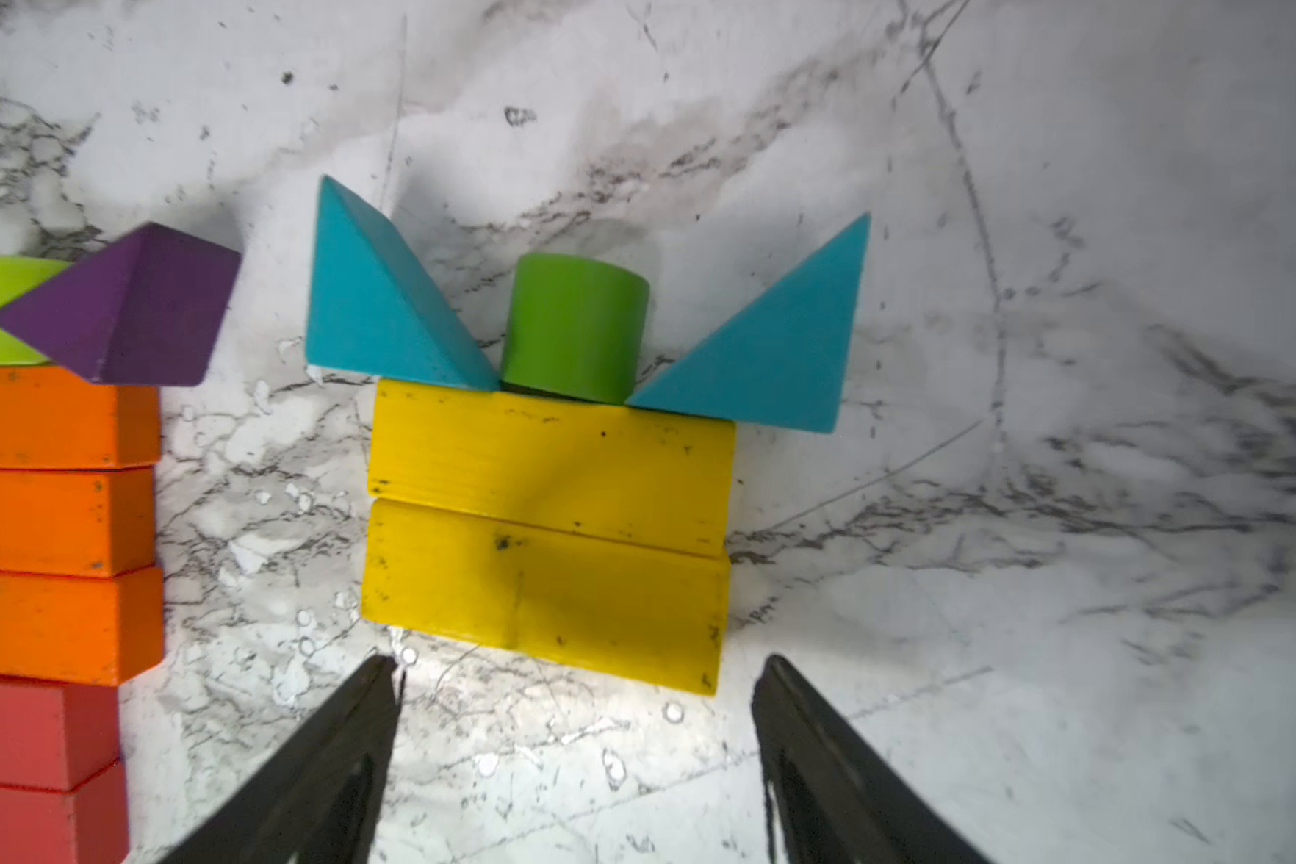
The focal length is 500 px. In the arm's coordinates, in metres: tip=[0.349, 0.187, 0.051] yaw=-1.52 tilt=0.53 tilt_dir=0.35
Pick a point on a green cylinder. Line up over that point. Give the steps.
Green cylinder: pixel (578, 302)
Going straight down, the gripper lands at: (598, 647)
Error right in the picture: about -0.004 m
Error up in the picture: about 0.074 m
Picture right, in the arm's axes = (cos(yaw), sin(yaw)) = (cos(-1.52), sin(-1.52)) = (0.051, -0.999)
Picture up, in the arm's axes = (-sin(yaw), cos(yaw)) = (0.999, 0.051)
Move = error right * picture right + error up * picture up = -0.004 * (0.051, -0.999) + 0.074 * (0.999, 0.051) = (0.074, 0.008) m
New position = tip + move = (0.349, 0.187) + (0.074, 0.008) = (0.423, 0.195) m
Length of the move = sqrt(0.074^2 + 0.008^2) = 0.074 m
Already lined up (within 0.02 m)? 0.074 >= 0.02, so no
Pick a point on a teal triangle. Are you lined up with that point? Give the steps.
Teal triangle: pixel (765, 372)
Going straight down, the gripper lands at: (598, 647)
Error right in the picture: about 0.035 m
Error up in the picture: about 0.057 m
Picture right, in the arm's axes = (cos(yaw), sin(yaw)) = (cos(-1.52), sin(-1.52)) = (0.051, -0.999)
Picture up, in the arm's axes = (-sin(yaw), cos(yaw)) = (0.999, 0.051)
Move = error right * picture right + error up * picture up = 0.035 * (0.051, -0.999) + 0.057 * (0.999, 0.051) = (0.059, -0.032) m
New position = tip + move = (0.349, 0.187) + (0.059, -0.032) = (0.408, 0.155) m
Length of the move = sqrt(0.059^2 + (-0.032)^2) = 0.067 m
Lined up (within 0.02 m)? 0.067 >= 0.02, so no
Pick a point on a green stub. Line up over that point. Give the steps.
Green stub: pixel (5, 278)
Going straight down, the gripper lands at: (598, 647)
Error right in the picture: about -0.177 m
Error up in the picture: about 0.087 m
Picture right, in the arm's axes = (cos(yaw), sin(yaw)) = (cos(-1.52), sin(-1.52)) = (0.051, -0.999)
Picture up, in the arm's axes = (-sin(yaw), cos(yaw)) = (0.999, 0.051)
Move = error right * picture right + error up * picture up = -0.177 * (0.051, -0.999) + 0.087 * (0.999, 0.051) = (0.078, 0.181) m
New position = tip + move = (0.349, 0.187) + (0.078, 0.181) = (0.427, 0.368) m
Length of the move = sqrt(0.078^2 + 0.181^2) = 0.197 m
Already lined up (within 0.02 m)? 0.197 >= 0.02, so no
